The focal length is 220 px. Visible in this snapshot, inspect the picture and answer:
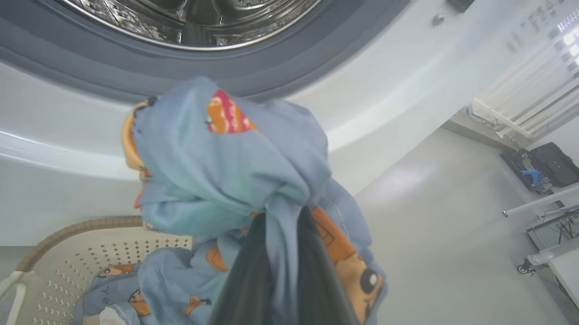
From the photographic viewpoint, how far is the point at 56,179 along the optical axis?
196mm

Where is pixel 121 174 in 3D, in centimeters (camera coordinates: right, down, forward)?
(-16.8, 0.2, 21.5)

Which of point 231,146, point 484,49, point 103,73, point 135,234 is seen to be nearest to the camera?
point 231,146

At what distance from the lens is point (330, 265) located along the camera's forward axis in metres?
0.065

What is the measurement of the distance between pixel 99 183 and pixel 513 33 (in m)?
0.407

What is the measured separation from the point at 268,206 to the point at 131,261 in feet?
1.226

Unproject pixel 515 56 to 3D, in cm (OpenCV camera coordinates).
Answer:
(21.8, -11.3, 20.4)

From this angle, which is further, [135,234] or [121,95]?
[135,234]

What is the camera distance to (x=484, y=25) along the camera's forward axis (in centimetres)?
17.4

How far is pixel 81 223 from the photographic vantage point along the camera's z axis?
245mm

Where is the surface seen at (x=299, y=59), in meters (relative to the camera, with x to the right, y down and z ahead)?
(0.007, -0.092, 0.180)

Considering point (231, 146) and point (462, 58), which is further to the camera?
point (462, 58)

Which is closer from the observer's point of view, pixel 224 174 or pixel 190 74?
pixel 224 174

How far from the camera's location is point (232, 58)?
0.196 metres

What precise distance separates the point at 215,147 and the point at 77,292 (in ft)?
1.226

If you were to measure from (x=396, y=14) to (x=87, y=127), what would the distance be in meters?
0.269

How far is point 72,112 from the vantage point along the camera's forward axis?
16.9 centimetres

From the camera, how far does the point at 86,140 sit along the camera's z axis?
0.627 ft

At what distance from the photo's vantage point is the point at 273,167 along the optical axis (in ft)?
0.229

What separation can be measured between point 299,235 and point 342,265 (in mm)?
22

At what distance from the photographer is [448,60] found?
7.82 inches

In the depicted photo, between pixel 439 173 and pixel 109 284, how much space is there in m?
1.378

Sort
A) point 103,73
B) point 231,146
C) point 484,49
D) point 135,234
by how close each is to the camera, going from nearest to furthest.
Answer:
point 231,146 → point 103,73 → point 484,49 → point 135,234
